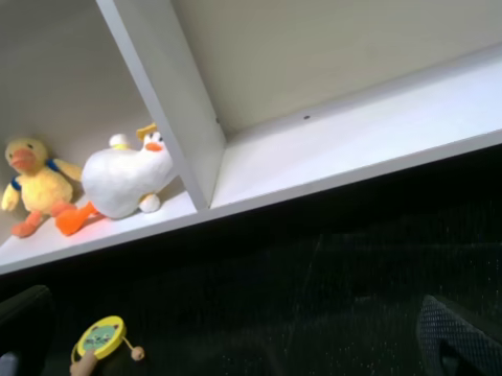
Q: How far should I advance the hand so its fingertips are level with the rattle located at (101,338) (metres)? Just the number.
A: 0.157
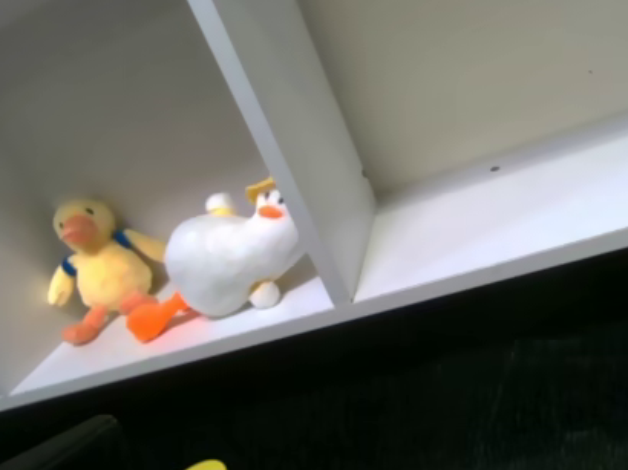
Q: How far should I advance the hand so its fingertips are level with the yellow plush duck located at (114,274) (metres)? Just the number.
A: 0.324
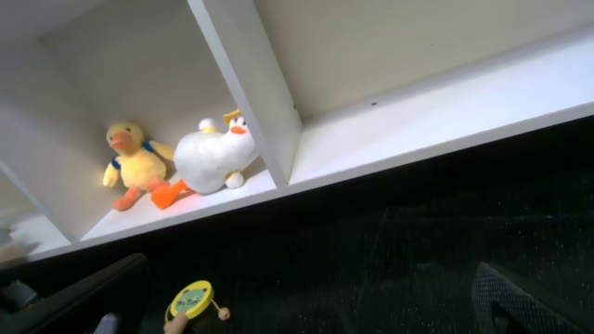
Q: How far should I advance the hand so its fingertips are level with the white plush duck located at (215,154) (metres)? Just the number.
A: 0.244
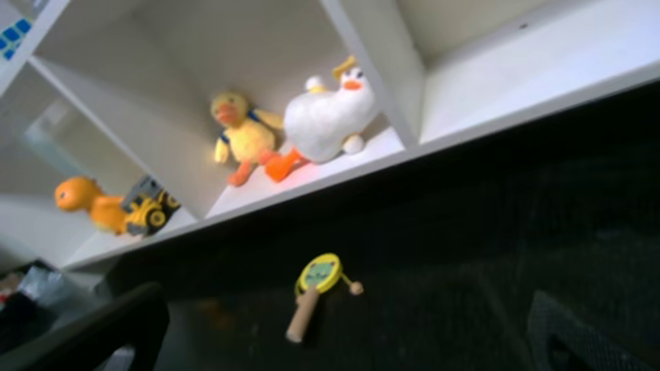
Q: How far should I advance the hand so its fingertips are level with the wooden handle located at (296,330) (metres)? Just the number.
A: 0.146
